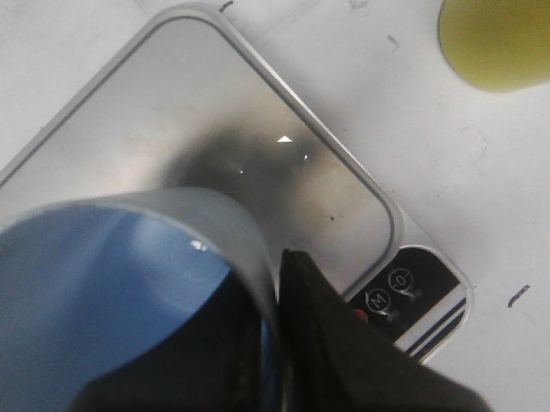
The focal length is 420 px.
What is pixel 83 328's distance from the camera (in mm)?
143

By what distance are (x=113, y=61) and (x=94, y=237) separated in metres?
0.073

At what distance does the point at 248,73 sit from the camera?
0.583 feet

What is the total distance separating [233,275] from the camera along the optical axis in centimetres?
10.9

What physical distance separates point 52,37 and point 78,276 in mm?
129

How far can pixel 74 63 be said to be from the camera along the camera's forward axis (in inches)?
8.34

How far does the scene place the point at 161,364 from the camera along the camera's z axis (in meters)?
0.066

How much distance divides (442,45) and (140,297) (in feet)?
0.605

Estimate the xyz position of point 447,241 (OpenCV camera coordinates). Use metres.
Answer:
(0.089, 0.028, 0.219)

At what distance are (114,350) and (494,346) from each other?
0.620 feet

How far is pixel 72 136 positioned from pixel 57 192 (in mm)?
25

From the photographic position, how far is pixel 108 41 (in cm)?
21.1

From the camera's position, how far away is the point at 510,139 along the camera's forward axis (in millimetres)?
216

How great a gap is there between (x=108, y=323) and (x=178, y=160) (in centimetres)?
6.8

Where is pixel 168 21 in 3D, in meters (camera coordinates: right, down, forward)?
(-0.044, -0.069, 0.176)

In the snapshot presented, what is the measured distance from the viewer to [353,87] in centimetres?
21.5

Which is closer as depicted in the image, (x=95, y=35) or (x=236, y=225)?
(x=236, y=225)

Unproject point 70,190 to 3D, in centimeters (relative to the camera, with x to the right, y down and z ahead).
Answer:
(-8.7, 0.1, 17.9)

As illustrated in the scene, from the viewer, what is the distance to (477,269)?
0.221 metres

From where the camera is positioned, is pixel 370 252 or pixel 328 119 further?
pixel 328 119

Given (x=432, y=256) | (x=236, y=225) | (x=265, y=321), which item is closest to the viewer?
(x=265, y=321)

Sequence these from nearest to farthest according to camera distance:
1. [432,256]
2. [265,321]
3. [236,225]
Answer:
[265,321], [236,225], [432,256]
